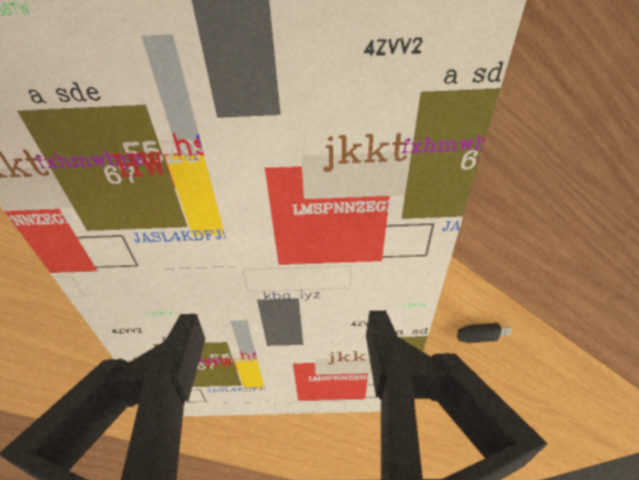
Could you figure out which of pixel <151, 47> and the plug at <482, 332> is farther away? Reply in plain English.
The plug at <482, 332>.
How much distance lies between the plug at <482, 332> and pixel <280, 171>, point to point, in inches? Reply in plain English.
About 6.2 in.
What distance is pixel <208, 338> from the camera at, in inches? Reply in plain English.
Its depth is about 8.4 in.
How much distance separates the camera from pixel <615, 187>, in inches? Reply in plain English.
I'd say 6.0 in.
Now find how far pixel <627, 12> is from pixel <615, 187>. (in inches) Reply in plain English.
Roughly 2.8 in in a straight line.
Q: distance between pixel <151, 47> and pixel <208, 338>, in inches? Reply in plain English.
I'd say 6.5 in.
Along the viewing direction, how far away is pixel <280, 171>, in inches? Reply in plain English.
Looks like 5.6 in.
